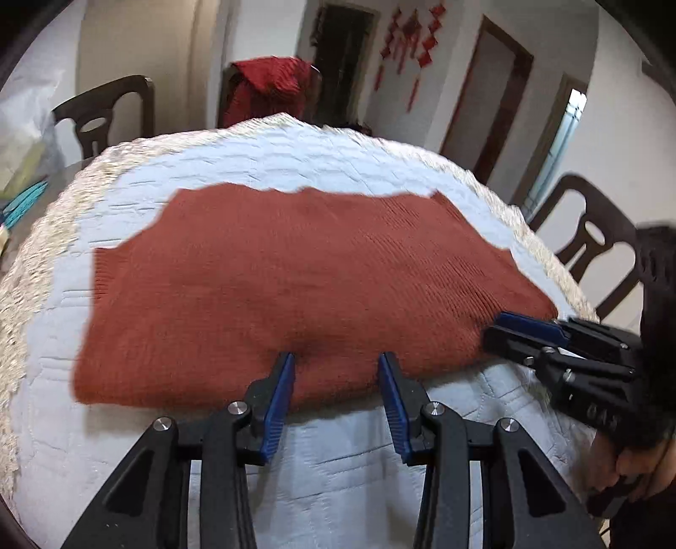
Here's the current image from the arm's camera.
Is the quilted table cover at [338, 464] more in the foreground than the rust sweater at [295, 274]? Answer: Yes
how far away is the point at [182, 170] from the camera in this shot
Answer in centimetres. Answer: Approximately 27.0 cm
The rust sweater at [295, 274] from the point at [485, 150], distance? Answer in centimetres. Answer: Approximately 320.9 cm
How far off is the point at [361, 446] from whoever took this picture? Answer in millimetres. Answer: Approximately 113 mm
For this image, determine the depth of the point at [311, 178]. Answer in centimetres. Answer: Approximately 29.2 cm
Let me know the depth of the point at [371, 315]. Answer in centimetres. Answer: Approximately 15.2 cm
